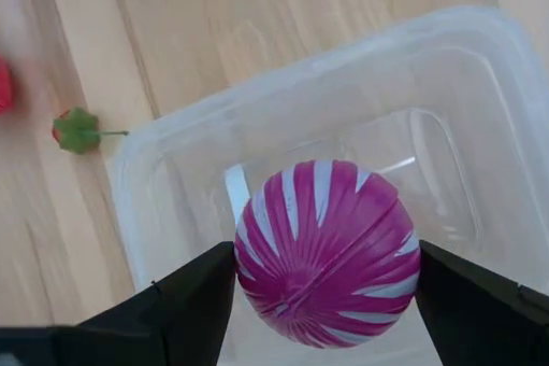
[request] In a nearest-first ordering of the striped magenta fruit seen at (328, 252) and the small red strawberry seen at (77, 135) by distance from the camera, would placing the small red strawberry seen at (77, 135) first be correct or wrong?
[reply] Wrong.
[request] Looking at this photo's reflection in a mirror, which side of the picture is the small red strawberry seen at (77, 135) on, left or right?
[reply] Right.
[request] Starting above the striped magenta fruit seen at (328, 252), does the gripper need to move right in the image to reach the small red strawberry seen at (77, 135)?
[reply] No.
[request] If the camera may only move in a straight line, which of the small red strawberry seen at (77, 135) or the striped magenta fruit seen at (328, 252) is the shorter trip to bump?
[reply] The striped magenta fruit.
